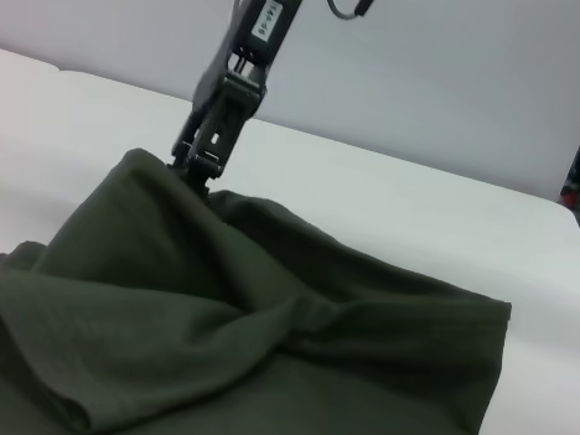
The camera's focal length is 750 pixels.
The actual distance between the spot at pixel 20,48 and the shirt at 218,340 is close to 61.5cm.
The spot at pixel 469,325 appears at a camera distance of 37.8cm.
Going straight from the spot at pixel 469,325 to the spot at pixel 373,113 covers 46.0cm.
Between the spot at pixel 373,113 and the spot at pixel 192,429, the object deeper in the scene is the spot at pixel 373,113.
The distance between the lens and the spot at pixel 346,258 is 42.4cm.
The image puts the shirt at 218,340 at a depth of 37.0cm.
